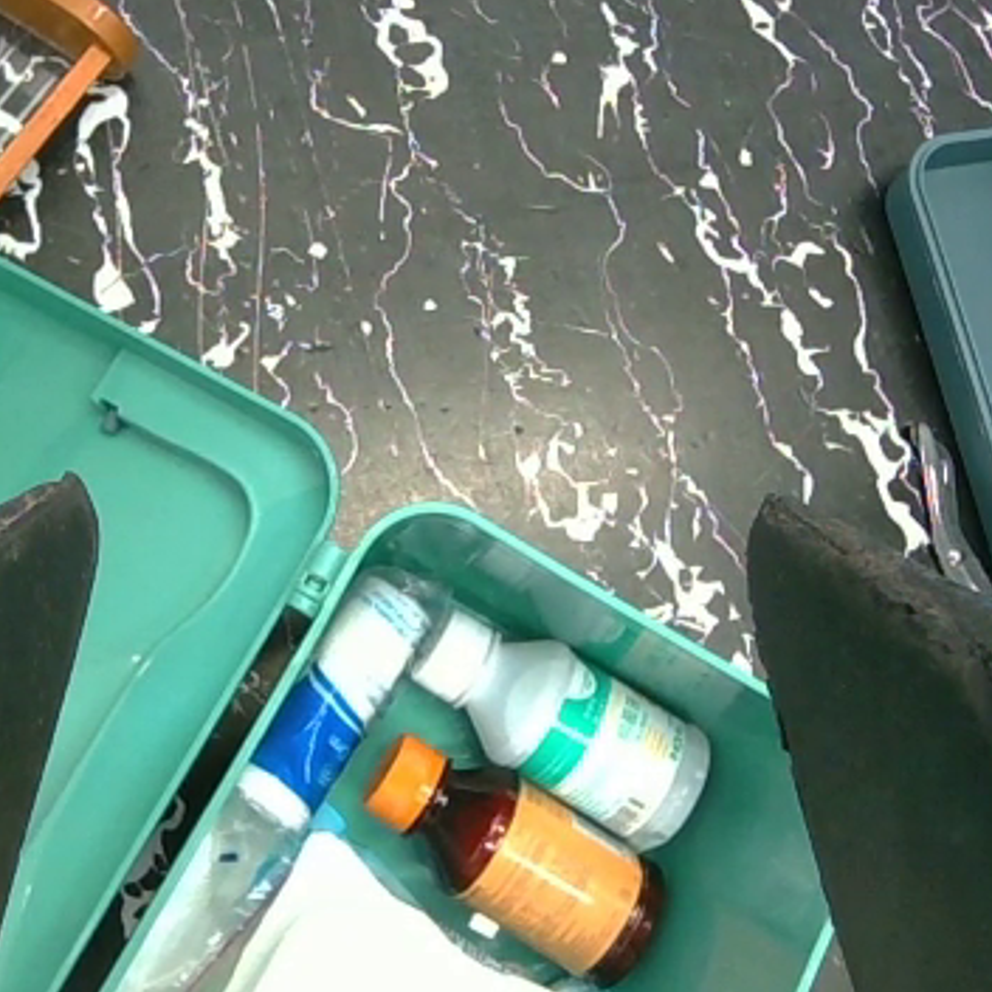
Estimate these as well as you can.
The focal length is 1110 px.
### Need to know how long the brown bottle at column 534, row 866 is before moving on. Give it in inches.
3.9 inches

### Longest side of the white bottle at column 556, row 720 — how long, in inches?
4.0 inches

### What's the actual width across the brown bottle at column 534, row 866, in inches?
1.6 inches

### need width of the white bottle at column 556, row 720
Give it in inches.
1.6 inches

